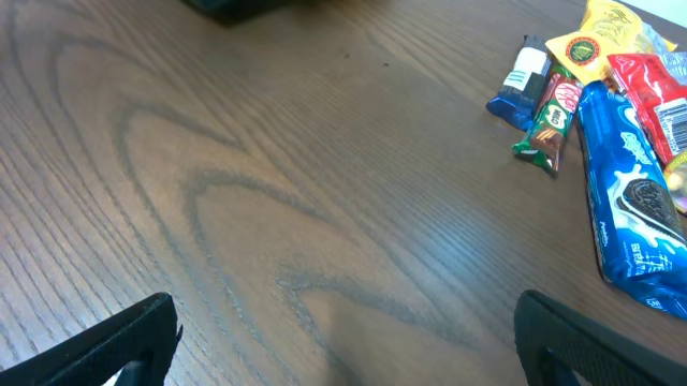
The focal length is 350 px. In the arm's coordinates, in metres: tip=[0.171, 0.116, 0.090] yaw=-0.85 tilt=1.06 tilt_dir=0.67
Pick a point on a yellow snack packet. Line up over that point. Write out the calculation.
Yellow snack packet: pixel (614, 32)
Where the gripper would land: (322, 377)
Gap right in the picture: about 0.271 m
Gap up in the picture: about 0.295 m
Picture right, in the arm's axes = (cos(yaw), sin(yaw)) = (cos(-0.85), sin(-0.85)) = (0.660, -0.751)
Picture up, in the arm's axes = (-sin(yaw), cos(yaw)) = (0.751, 0.660)
Move = gap right * picture right + gap up * picture up = 0.271 * (0.660, -0.751) + 0.295 * (0.751, 0.660) = (0.400, -0.009) m
Goal = tip + move = (0.171, 0.116) + (0.400, -0.009) = (0.571, 0.107) m
Distance to move = sqrt(0.400^2 + (-0.009)^2) = 0.400 m
Lined up before moving (within 0.02 m)? 0.400 >= 0.02, so no
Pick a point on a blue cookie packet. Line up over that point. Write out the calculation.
Blue cookie packet: pixel (636, 221)
Where the gripper would land: (322, 377)
Gap right in the picture: about 0.183 m
Gap up in the picture: about 0.080 m
Picture right, in the arm's axes = (cos(yaw), sin(yaw)) = (cos(-0.85), sin(-0.85)) = (0.660, -0.751)
Picture up, in the arm's axes = (-sin(yaw), cos(yaw)) = (0.751, 0.660)
Move = gap right * picture right + gap up * picture up = 0.183 * (0.660, -0.751) + 0.080 * (0.751, 0.660) = (0.181, -0.085) m
Goal = tip + move = (0.171, 0.116) + (0.181, -0.085) = (0.352, 0.031) m
Distance to move = sqrt(0.181^2 + (-0.085)^2) = 0.200 m
Lined up before moving (within 0.02 m)? 0.200 >= 0.02, so no
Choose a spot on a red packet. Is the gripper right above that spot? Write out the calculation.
Red packet: pixel (649, 74)
Where the gripper would land: (322, 377)
Gap right in the picture: about 0.267 m
Gap up in the picture: about 0.226 m
Picture right, in the arm's axes = (cos(yaw), sin(yaw)) = (cos(-0.85), sin(-0.85)) = (0.660, -0.751)
Picture up, in the arm's axes = (-sin(yaw), cos(yaw)) = (0.751, 0.660)
Move = gap right * picture right + gap up * picture up = 0.267 * (0.660, -0.751) + 0.226 * (0.751, 0.660) = (0.346, -0.051) m
Goal = tip + move = (0.171, 0.116) + (0.346, -0.051) = (0.517, 0.065) m
Distance to move = sqrt(0.346^2 + (-0.051)^2) = 0.350 m
Lined up (within 0.02 m)? 0.350 >= 0.02, so no
